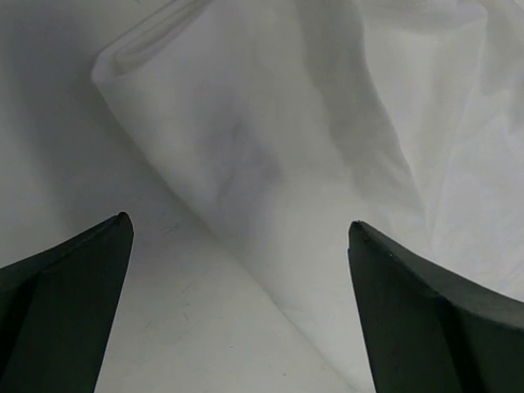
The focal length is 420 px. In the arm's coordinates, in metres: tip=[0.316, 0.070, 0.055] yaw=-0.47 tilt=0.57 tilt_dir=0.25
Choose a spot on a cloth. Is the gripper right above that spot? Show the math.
Cloth: at (329, 85)
Where the gripper would land: (199, 174)
Offset right in the image ≈ 0.062 m
Offset up in the image ≈ 0.033 m
Image right, in the arm's axes = (cos(yaw), sin(yaw)) = (cos(-0.47), sin(-0.47)) = (0.892, -0.453)
Image up, in the arm's axes = (-sin(yaw), cos(yaw)) = (0.453, 0.892)
Move = offset right × image right + offset up × image up = 0.062 × (0.892, -0.453) + 0.033 × (0.453, 0.892) = (0.070, 0.001) m
Target = tip + move = (0.316, 0.070) + (0.070, 0.001) = (0.386, 0.071) m
Length of the move = √(0.070² + 0.001²) = 0.070 m
Lined up (within 0.02 m)? 0.070 ≥ 0.02, so no
